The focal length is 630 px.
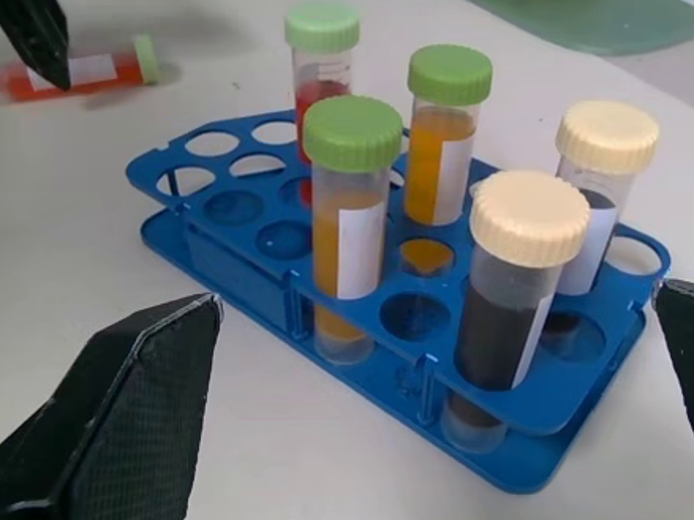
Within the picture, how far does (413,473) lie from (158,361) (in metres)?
0.182

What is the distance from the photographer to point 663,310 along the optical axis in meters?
0.096

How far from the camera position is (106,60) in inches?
17.52

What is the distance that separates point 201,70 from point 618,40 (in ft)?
1.267

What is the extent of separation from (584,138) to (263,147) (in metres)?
0.172

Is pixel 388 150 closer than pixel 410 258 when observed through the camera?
Yes

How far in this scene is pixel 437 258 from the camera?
0.899 ft

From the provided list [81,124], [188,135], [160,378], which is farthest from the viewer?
[81,124]

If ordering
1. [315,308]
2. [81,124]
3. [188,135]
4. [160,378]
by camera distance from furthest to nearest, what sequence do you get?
[81,124] → [188,135] → [315,308] → [160,378]

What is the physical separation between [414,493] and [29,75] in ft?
1.232

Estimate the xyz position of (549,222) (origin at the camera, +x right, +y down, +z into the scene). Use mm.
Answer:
(57, -11, 173)

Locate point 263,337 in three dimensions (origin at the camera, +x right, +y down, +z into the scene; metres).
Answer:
(-0.038, 0.036, 0.288)

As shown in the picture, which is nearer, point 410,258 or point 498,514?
point 498,514

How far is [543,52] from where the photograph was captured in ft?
1.790

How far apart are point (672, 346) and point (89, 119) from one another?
1.340 feet

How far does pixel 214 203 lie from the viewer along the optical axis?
0.298 m

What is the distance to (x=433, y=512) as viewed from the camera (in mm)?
225

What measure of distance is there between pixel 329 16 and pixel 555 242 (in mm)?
167

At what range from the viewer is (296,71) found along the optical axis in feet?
0.971

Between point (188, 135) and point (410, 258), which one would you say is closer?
point (410, 258)

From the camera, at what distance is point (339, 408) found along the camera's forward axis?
0.259 meters

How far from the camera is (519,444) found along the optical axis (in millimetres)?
244

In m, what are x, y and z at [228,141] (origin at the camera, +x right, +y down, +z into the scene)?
(-0.076, -0.076, 0.405)
